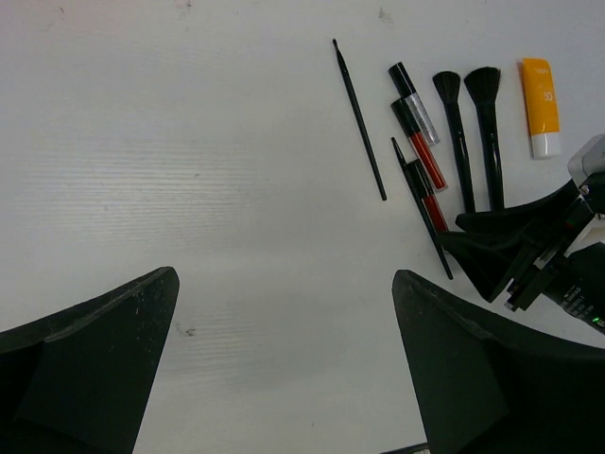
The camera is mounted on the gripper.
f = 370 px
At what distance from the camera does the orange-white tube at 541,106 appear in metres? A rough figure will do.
0.42 m
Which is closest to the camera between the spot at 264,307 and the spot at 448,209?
the spot at 264,307
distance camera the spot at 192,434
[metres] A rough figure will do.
0.30 m
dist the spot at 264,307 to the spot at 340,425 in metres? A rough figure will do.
0.14 m
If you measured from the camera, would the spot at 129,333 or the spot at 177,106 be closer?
the spot at 129,333
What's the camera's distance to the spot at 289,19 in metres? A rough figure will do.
0.34 m
